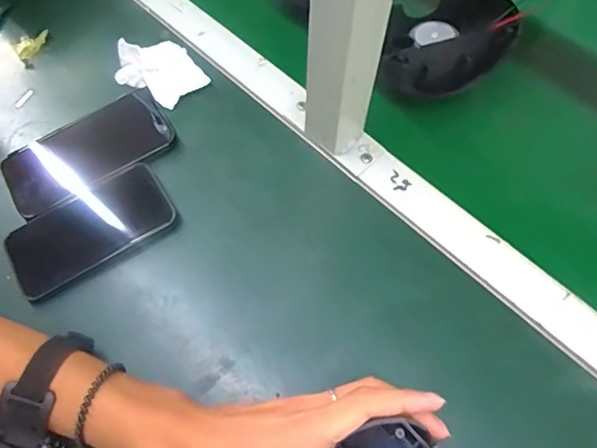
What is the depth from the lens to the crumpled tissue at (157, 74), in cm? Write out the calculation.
Edges: (119, 38), (208, 85)
Actual size across the line of sight ~ 9.9 cm
Size in the image = sqrt((208 - 119)**2 + (85 - 38)**2) = 101 px
Focal length ~ 510 px
Depth = focal length * actual size / size in the image = 510 * 9.9 / 101 = 50.0 cm
